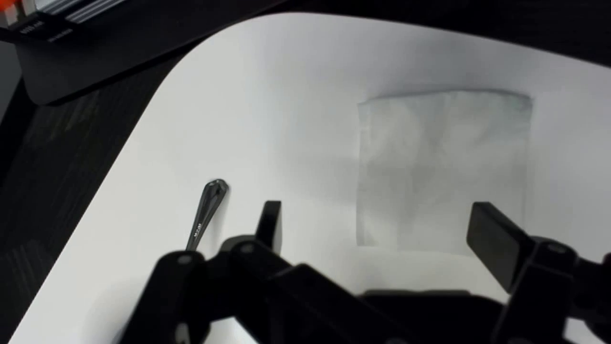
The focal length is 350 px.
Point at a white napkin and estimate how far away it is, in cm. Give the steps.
Position in the image: (444, 139)
Edge pixels: (442, 252), (445, 92)
Span in pixels = √((445 − 442)² + (252 − 92)²) = 160 px
Physical span ≈ 11.0 cm
Depth = focal length × physical span ÷ span in pixels = 350 × 11.0 ÷ 160 = 24.1 cm
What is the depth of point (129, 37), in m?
0.317
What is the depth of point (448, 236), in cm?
24.3
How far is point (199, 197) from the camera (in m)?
0.307
